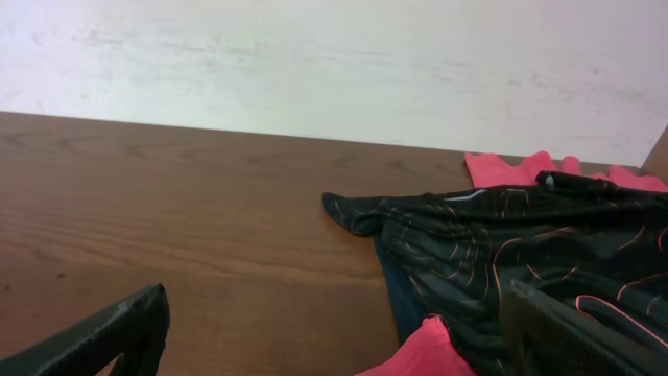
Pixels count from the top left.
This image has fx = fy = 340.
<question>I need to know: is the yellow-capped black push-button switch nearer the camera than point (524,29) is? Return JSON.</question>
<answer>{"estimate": null}</answer>
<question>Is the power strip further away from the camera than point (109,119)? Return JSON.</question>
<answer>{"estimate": null}</answer>
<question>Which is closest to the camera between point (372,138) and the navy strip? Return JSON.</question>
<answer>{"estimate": "navy strip"}</answer>
